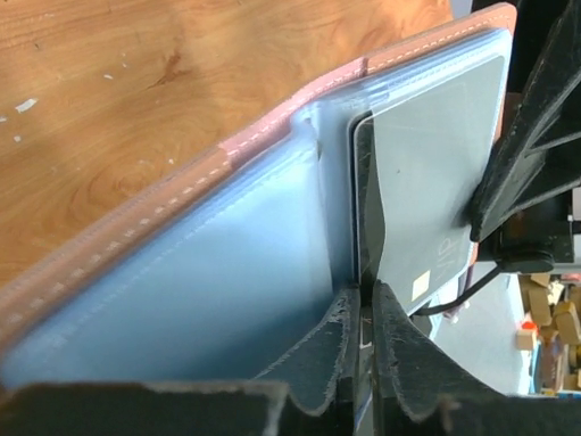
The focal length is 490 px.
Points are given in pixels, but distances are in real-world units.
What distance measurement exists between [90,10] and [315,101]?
0.525 ft

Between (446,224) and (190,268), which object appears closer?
(190,268)

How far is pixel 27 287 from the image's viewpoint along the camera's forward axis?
0.080 metres

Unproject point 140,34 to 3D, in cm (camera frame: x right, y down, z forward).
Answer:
(-6.7, -8.4, 24.0)

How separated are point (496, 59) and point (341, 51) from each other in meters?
0.282

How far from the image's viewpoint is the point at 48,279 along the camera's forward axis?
0.081 meters

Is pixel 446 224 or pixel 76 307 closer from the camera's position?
pixel 76 307

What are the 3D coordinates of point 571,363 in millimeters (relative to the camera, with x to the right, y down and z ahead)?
(2366, 1234, 3786)

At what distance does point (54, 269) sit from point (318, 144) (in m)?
0.053

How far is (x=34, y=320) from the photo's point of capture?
0.257 ft

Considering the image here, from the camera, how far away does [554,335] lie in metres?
3.692

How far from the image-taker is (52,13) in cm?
20.9

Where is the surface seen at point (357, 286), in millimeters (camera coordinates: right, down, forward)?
(18, 18, 132)

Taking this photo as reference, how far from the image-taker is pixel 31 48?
20.1 centimetres

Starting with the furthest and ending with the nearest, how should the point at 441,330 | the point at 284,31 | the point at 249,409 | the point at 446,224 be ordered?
the point at 441,330, the point at 284,31, the point at 446,224, the point at 249,409

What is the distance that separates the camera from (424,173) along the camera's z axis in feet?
0.425

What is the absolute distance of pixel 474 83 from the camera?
12.3 cm

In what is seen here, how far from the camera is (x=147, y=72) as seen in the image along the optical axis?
0.793ft

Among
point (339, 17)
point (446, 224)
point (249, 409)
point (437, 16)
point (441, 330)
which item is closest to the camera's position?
point (249, 409)

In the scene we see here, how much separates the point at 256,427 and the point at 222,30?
0.915 ft

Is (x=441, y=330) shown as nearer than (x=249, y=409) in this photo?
No

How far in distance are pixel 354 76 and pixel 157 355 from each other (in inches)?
2.68

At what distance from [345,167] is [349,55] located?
0.315 meters
